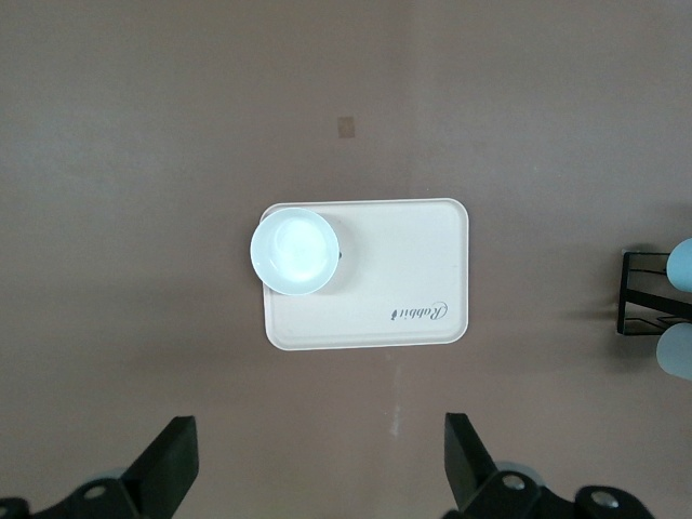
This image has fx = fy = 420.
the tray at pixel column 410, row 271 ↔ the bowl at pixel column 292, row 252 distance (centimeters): 17.7
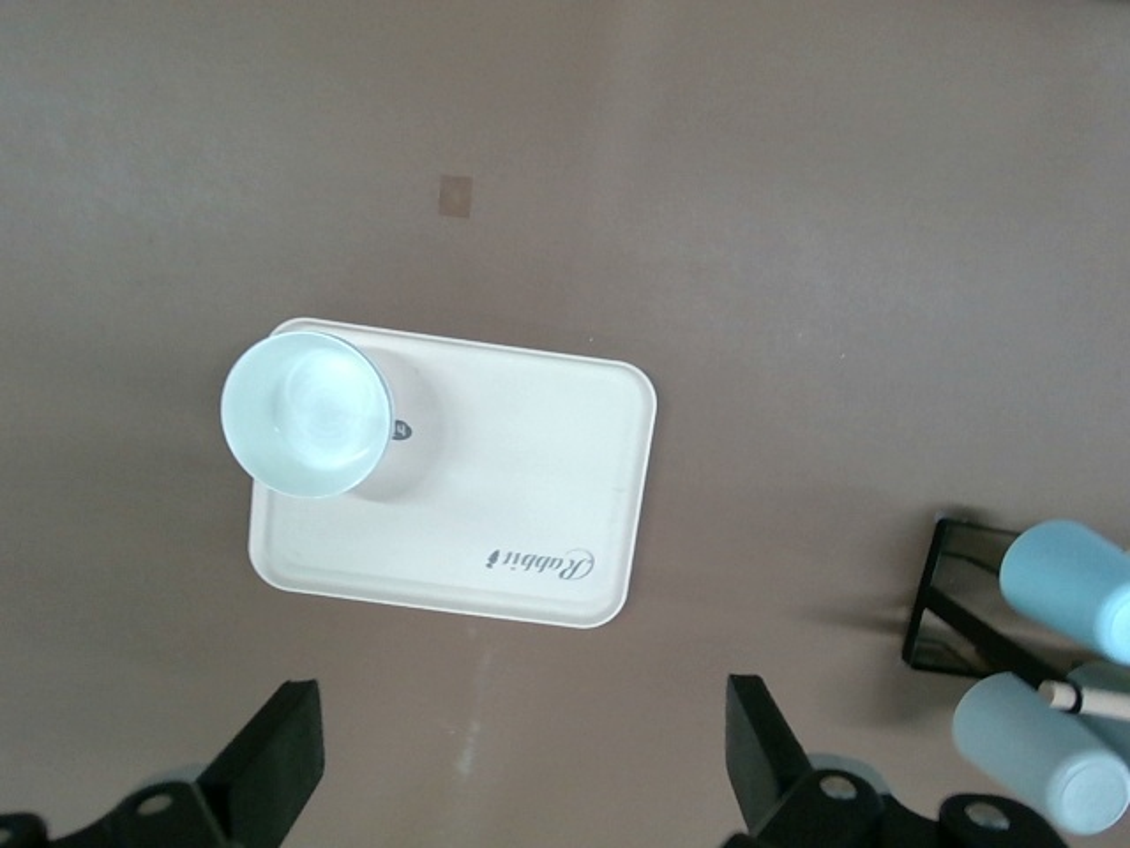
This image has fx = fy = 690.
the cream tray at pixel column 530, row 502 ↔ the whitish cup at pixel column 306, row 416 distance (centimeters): 18.5
